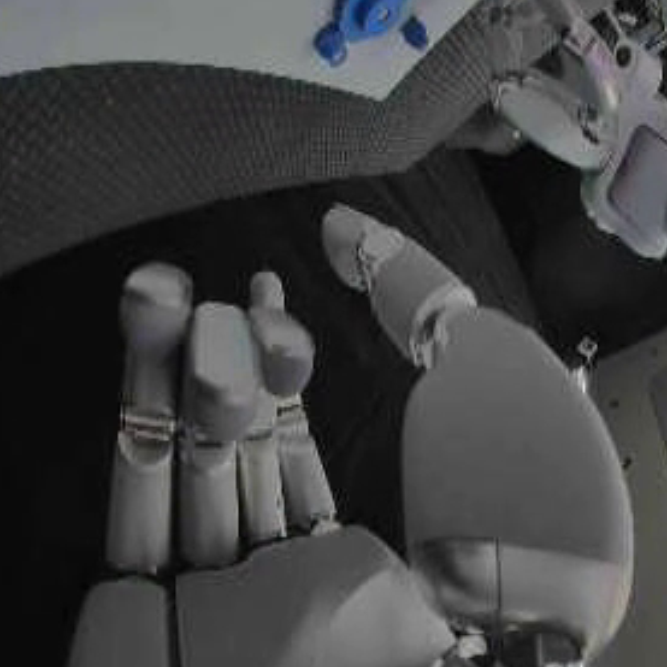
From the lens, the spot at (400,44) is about 0.270 m away.
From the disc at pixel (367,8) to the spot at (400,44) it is 0.115 m.
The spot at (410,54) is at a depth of 0.293 m.
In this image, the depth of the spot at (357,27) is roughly 0.197 m.
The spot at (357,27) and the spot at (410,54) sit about 0.130 m from each other.
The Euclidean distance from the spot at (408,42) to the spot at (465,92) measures 0.328 m.
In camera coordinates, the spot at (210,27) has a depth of 0.146 m.
